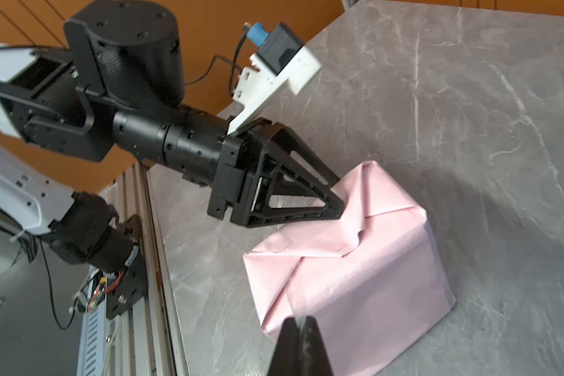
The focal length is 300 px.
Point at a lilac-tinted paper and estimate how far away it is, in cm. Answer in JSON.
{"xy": [355, 272], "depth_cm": 20.7}
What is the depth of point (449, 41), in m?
0.54
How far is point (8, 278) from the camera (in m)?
0.68
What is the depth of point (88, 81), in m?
0.23
